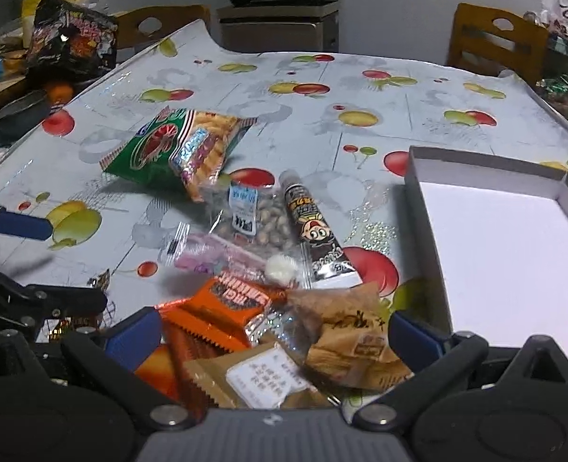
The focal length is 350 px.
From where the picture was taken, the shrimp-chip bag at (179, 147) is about 304mm away.
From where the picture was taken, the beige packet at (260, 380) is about 161mm away.
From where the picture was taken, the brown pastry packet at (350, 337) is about 167mm away.
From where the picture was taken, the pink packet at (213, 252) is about 234mm away.
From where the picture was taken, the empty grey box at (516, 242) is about 265mm away.
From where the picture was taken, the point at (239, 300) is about 214mm away.
